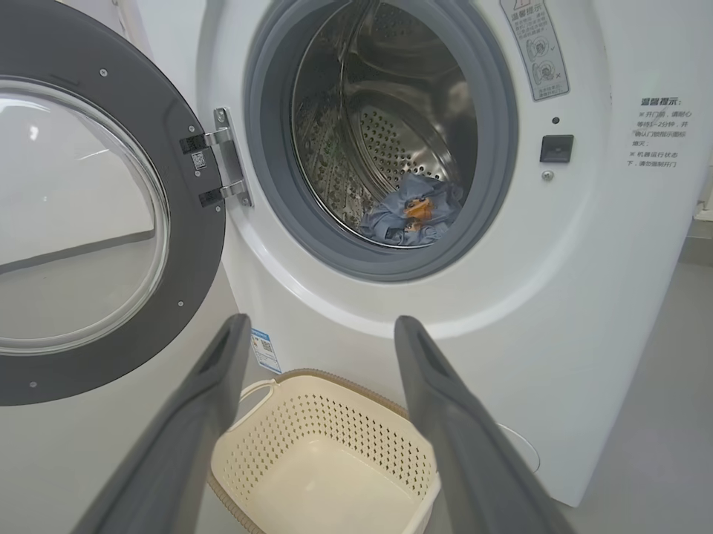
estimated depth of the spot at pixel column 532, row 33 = 10.4 in
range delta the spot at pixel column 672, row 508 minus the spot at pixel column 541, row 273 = 4.1 in
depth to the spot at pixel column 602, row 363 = 13.4 in
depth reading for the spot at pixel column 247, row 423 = 19.0 in
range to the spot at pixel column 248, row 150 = 18.2 in
